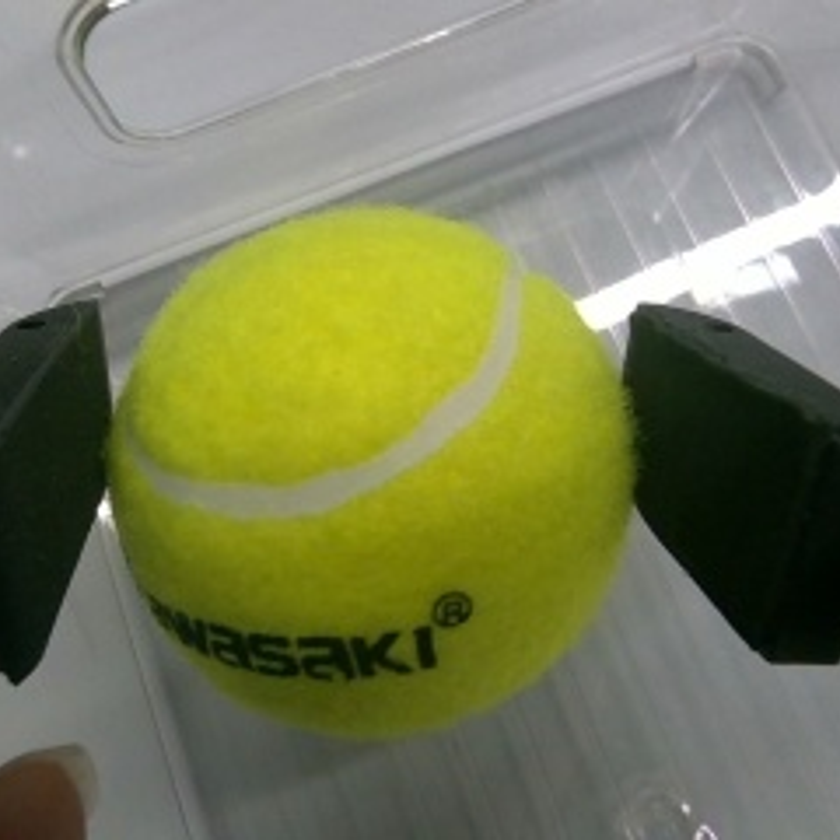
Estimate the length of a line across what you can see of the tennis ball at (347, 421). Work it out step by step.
Physical size: about 5.5 cm
Edges: (254, 235), (489, 705)
Apparent size = sqrt((489 - 254)^2 + (705 - 235)^2) = 525 px
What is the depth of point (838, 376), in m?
0.13
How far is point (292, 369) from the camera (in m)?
0.07
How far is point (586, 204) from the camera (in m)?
0.14
